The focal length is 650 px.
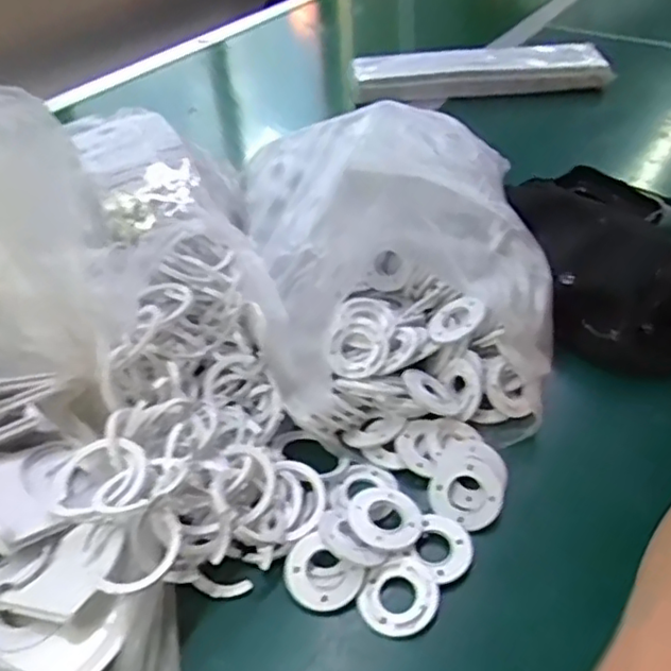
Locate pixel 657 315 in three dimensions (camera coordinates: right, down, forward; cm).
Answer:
(25.3, -1.5, 50.1)

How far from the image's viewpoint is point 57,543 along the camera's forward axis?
362 mm

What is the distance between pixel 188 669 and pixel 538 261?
356mm

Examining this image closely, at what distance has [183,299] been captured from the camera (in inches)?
18.69

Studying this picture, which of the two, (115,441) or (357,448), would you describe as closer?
(115,441)

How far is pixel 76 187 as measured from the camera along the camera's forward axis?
478 mm

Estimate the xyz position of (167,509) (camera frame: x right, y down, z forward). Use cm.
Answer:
(-9.1, 9.4, 35.6)

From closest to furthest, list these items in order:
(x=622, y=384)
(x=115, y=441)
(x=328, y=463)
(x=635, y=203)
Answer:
(x=115, y=441) → (x=328, y=463) → (x=622, y=384) → (x=635, y=203)

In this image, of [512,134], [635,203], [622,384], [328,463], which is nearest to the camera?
[328,463]

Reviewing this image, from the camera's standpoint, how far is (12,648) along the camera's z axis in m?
0.333

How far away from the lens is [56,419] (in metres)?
0.404

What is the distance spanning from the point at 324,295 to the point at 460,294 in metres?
0.107

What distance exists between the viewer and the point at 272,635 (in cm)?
35.8

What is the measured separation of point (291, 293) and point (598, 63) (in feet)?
2.569

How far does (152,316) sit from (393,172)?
0.205m

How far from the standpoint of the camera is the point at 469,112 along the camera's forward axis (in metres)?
1.046

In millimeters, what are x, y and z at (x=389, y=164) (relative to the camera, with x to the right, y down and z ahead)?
(41, -130, 499)

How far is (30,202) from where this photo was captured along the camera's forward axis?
18.78 inches

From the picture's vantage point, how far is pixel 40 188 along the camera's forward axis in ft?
1.561

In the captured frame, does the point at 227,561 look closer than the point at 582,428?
Yes

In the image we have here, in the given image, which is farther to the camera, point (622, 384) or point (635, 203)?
point (635, 203)

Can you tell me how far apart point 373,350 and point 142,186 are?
0.210 meters

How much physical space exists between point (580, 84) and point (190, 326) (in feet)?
2.691
